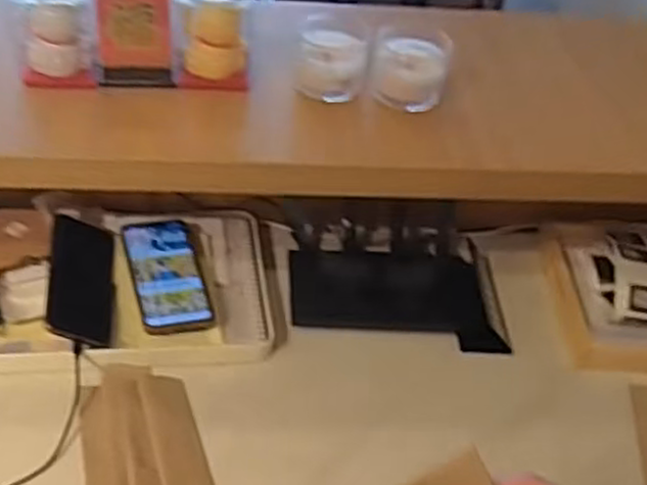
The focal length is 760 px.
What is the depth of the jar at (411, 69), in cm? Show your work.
Edges: (411, 26), (411, 112)
True size ≈ 9.2 cm
Apparent size = 112 − 26 = 86 px
Depth = focal length × true size / apparent size = 760 × 9.2 / 86 = 81.3 cm
